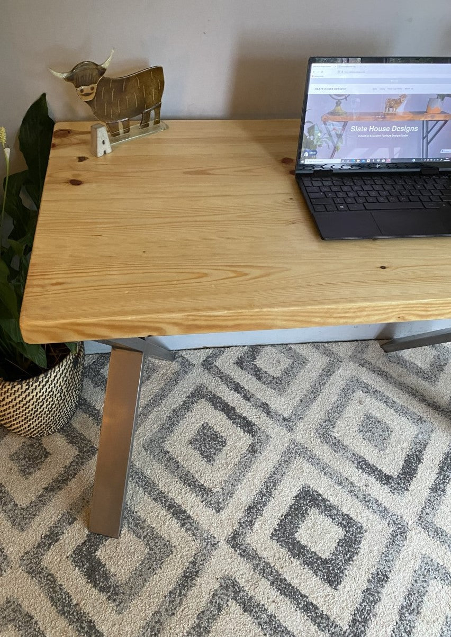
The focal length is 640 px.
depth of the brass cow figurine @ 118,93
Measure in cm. 109.6 cm
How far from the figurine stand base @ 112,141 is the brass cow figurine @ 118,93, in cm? 8.3 cm
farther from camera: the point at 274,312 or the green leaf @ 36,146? the green leaf @ 36,146
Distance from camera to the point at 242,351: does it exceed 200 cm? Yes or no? no
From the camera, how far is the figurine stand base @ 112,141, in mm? 1138 mm
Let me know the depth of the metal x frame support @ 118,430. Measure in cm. 125.1 cm
